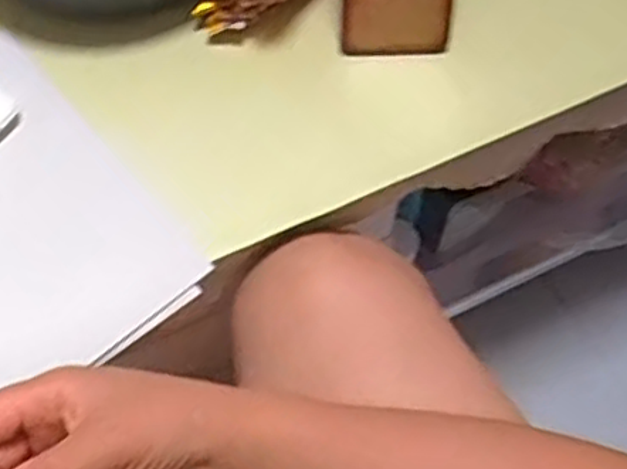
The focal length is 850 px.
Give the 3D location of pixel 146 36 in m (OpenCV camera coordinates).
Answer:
(-0.118, -0.140, 0.582)

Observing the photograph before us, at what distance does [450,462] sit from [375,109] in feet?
0.940

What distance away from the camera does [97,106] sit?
60.0 centimetres

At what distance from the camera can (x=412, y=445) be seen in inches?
16.28

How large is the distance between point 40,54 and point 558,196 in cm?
55.5

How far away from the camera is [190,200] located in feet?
2.110

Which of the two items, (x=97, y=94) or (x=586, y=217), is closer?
(x=97, y=94)

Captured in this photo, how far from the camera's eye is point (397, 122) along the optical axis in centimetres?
62.6

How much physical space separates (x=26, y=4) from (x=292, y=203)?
245 mm

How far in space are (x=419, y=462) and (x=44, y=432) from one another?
0.589ft

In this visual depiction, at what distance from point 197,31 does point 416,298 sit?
0.770 ft

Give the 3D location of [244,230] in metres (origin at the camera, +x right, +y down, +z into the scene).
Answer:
(-0.054, -0.004, 0.658)

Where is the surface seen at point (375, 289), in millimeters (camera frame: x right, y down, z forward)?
(37, 33, 527)

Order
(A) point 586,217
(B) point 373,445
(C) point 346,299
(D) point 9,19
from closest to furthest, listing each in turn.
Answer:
(B) point 373,445 → (C) point 346,299 → (D) point 9,19 → (A) point 586,217

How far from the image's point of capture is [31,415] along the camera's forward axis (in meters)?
0.405

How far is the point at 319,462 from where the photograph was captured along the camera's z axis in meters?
0.413

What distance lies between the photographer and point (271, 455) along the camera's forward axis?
0.413 metres

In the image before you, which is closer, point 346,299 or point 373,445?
point 373,445

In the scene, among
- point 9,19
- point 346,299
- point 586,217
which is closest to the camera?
point 346,299

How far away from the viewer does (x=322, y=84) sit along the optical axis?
0.602 meters

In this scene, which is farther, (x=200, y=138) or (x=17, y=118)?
(x=200, y=138)

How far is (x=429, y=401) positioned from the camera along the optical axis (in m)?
0.516
